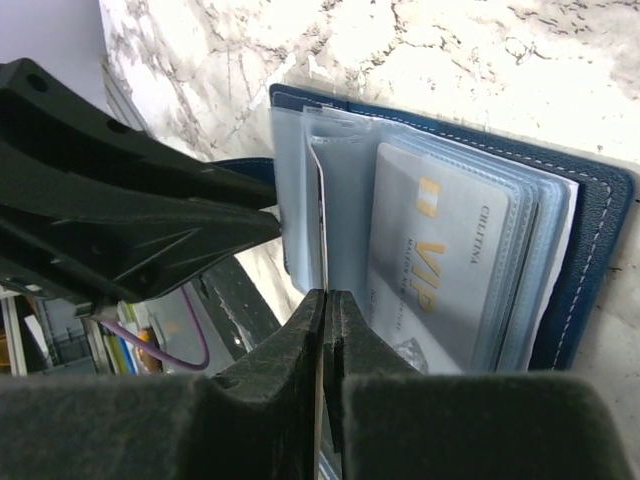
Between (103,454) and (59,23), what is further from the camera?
(59,23)

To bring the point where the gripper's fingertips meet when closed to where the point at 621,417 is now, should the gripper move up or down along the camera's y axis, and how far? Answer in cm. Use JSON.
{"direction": "down", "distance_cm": 2.8}

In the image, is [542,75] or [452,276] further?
[452,276]

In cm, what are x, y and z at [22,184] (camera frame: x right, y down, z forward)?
(-10.6, -2.0, 16.2)

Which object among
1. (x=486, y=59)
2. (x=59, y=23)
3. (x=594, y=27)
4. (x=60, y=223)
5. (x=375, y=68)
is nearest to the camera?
(x=594, y=27)

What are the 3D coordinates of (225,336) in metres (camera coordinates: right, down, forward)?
(-0.090, 0.093, 0.423)

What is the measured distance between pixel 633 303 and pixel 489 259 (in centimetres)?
3.5

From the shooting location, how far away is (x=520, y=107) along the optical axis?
11.2 centimetres

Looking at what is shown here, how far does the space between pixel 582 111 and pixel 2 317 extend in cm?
293.3

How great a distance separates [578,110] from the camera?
0.099 meters

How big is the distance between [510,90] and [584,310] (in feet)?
0.199

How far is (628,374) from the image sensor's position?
0.104 m

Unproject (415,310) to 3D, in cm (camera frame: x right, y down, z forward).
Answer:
(3.4, 2.5, 14.9)

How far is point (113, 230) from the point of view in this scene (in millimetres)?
191

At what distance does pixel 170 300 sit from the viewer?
64.9cm

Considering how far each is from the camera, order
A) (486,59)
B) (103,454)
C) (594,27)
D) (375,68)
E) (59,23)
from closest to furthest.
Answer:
1. (103,454)
2. (594,27)
3. (486,59)
4. (375,68)
5. (59,23)

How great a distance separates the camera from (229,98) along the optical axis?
276 mm

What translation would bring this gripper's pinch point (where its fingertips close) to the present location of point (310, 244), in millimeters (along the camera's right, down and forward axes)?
(-7, -17, 42)

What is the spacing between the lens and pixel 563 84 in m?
0.100

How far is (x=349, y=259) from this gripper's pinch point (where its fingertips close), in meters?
0.027

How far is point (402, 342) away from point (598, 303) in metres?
0.072

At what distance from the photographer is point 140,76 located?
46.3 cm

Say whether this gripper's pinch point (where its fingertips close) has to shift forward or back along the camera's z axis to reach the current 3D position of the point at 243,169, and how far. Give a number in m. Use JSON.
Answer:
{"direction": "forward", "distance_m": 0.071}

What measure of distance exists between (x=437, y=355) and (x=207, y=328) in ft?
1.264

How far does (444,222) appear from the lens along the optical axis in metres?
0.128

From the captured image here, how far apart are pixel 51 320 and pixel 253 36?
255.2 cm

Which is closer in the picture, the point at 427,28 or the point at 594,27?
the point at 594,27
